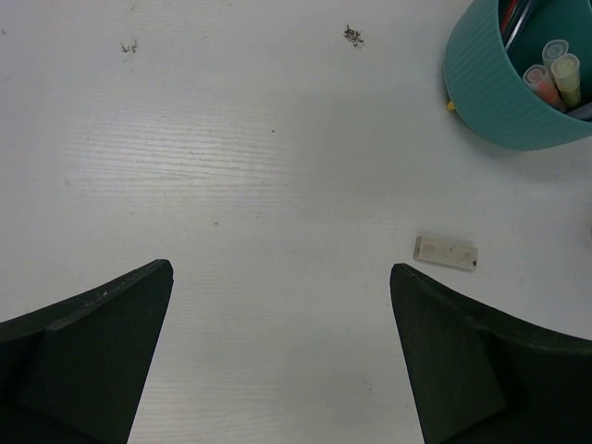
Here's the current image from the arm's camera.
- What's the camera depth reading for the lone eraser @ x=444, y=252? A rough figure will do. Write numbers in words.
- Thirty-one centimetres
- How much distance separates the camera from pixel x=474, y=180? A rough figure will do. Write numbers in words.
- Thirty-three centimetres
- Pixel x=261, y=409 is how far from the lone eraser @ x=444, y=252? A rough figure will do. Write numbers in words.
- Twenty centimetres
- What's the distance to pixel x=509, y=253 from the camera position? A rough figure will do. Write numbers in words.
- Thirty-three centimetres
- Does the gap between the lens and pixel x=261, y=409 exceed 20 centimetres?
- Yes
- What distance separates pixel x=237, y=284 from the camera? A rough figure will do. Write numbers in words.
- Thirty centimetres
